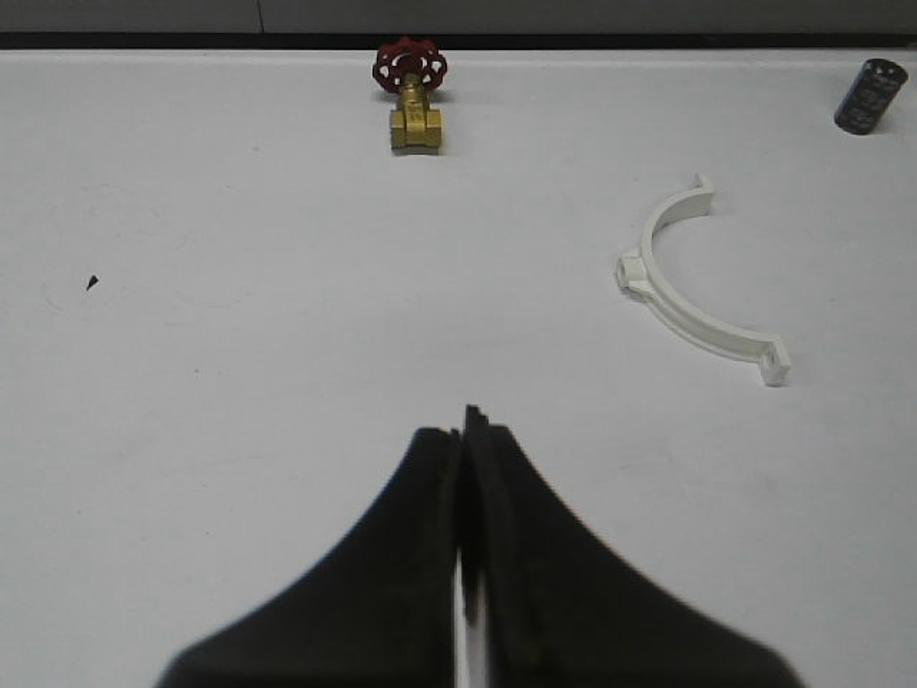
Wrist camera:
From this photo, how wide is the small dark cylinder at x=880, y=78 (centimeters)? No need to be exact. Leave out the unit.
3
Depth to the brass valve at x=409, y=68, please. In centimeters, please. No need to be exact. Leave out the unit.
49
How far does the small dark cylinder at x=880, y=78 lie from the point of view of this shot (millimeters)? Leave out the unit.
487
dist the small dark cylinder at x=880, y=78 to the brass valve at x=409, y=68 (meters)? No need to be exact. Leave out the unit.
0.32
